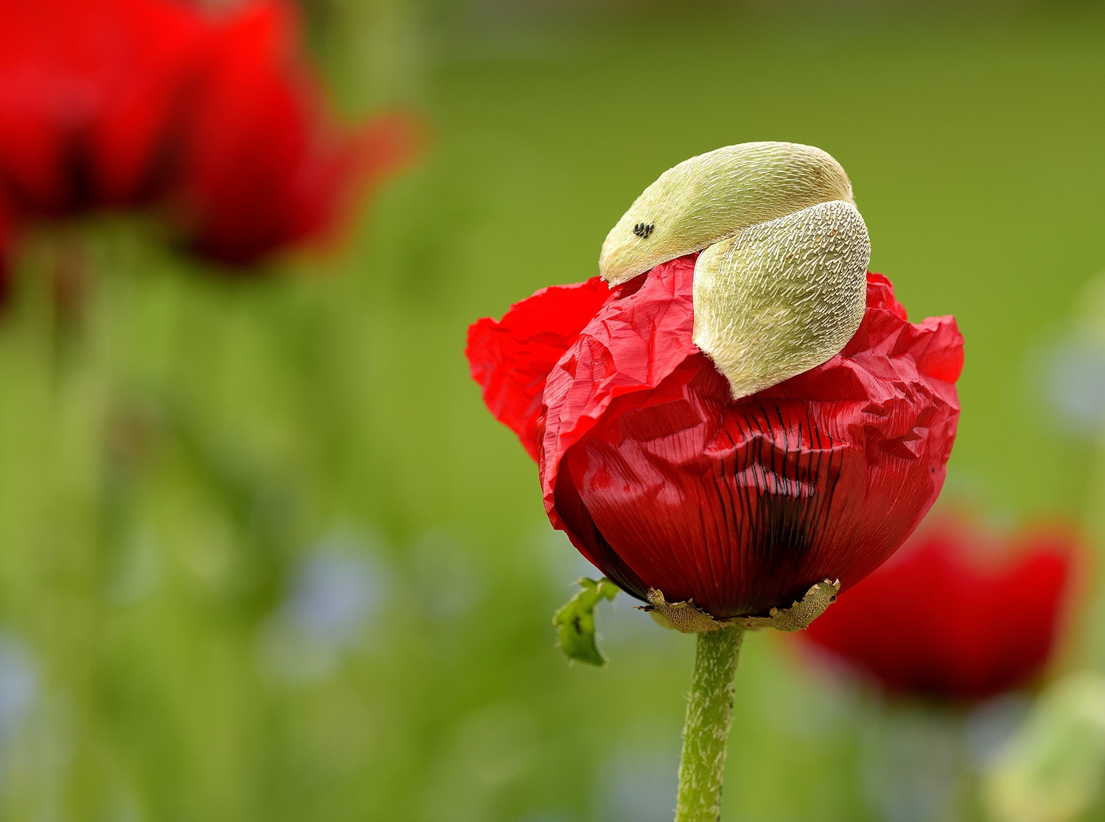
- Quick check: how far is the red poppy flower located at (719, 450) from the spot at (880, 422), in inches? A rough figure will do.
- My estimate is 1 in.
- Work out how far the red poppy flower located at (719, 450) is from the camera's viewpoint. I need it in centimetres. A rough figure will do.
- Approximately 27 cm.
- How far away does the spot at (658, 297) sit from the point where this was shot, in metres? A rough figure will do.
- It's about 0.28 m away.
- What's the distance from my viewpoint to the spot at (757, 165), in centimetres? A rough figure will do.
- Looks like 27 cm.
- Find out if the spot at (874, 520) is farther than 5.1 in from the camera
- yep
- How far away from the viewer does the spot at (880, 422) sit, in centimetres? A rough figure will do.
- Roughly 28 cm from the viewpoint.
